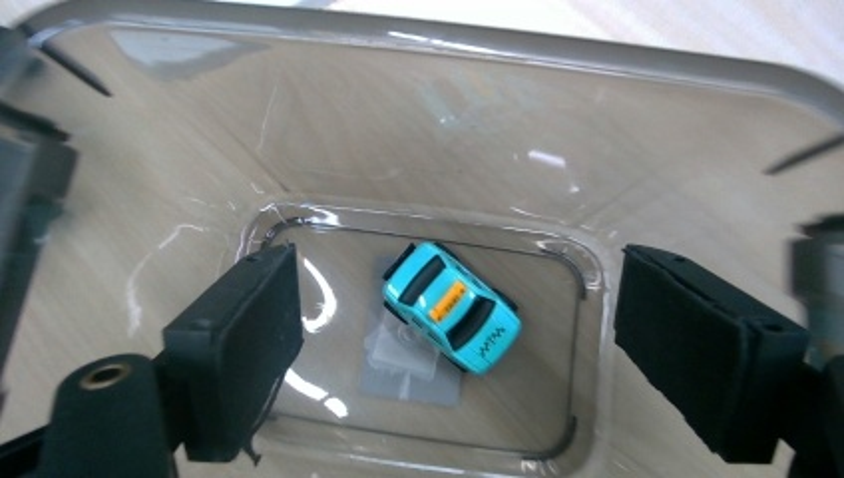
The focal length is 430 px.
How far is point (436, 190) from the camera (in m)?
0.236
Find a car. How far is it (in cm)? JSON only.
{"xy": [458, 313], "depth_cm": 18.9}
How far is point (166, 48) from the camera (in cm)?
25.5
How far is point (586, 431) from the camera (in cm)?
21.3
